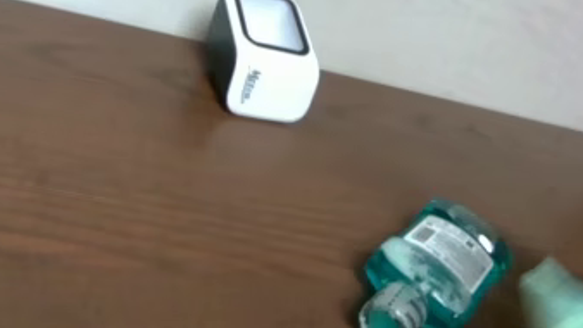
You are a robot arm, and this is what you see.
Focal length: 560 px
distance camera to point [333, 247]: 417 millimeters
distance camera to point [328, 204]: 462 millimeters
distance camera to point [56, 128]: 383 millimeters
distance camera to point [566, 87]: 849 millimeters
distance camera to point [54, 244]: 302 millimeters
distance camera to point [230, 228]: 383 millimeters
